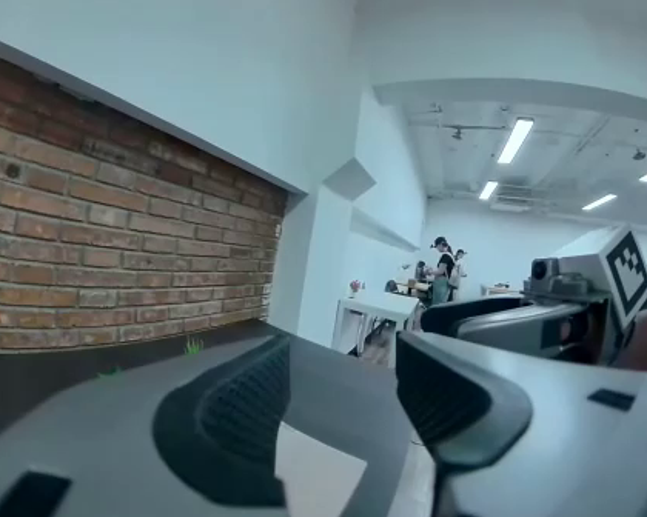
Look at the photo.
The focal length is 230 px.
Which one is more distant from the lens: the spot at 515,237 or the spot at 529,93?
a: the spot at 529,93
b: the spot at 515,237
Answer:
b: the spot at 515,237
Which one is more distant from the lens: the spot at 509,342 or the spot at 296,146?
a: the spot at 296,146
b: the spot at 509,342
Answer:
a: the spot at 296,146
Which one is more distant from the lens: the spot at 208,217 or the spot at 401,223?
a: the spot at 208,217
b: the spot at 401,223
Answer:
b: the spot at 401,223
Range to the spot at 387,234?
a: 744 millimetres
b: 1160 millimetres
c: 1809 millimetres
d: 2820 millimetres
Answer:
d: 2820 millimetres
